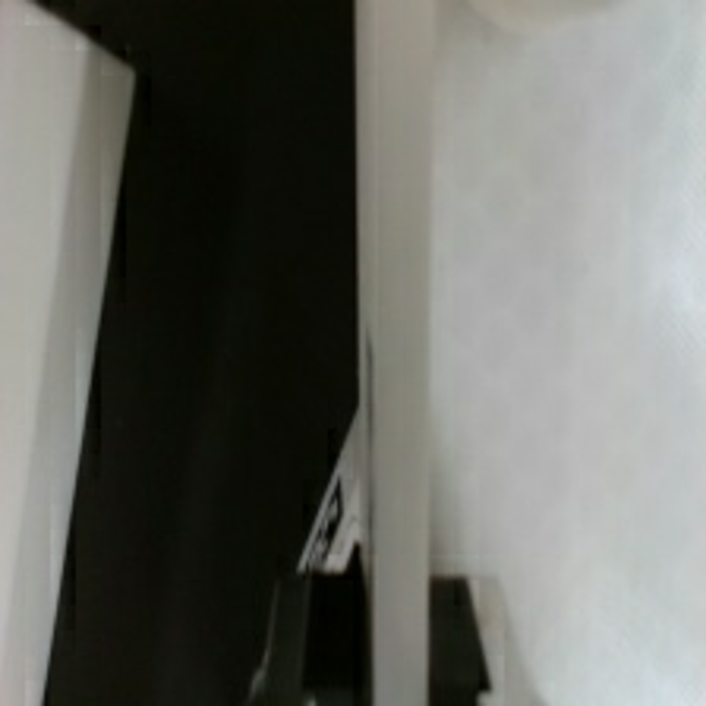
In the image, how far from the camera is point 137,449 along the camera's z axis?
15.4cm

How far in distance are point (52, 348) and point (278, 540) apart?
0.243ft

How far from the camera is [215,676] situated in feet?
0.53

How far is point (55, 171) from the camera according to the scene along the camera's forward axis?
0.14 meters

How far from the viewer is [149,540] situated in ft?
0.52

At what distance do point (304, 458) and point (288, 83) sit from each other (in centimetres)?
6.4

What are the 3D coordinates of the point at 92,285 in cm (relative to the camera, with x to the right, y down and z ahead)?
(-7.8, -1.0, 14.8)

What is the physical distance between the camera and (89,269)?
0.482ft

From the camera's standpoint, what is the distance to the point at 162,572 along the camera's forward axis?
158mm

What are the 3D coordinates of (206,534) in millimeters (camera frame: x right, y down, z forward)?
(-48, 33, 158)

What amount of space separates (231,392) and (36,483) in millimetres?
59

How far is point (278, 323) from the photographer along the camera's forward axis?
15.3 cm

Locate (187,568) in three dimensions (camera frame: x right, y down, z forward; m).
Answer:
(-0.054, 0.040, 0.158)

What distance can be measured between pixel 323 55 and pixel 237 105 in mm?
26

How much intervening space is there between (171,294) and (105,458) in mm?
35

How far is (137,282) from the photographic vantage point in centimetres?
14.9

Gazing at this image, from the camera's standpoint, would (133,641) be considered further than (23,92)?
Yes

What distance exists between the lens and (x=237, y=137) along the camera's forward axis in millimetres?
147

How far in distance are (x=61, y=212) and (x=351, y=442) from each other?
0.09 m
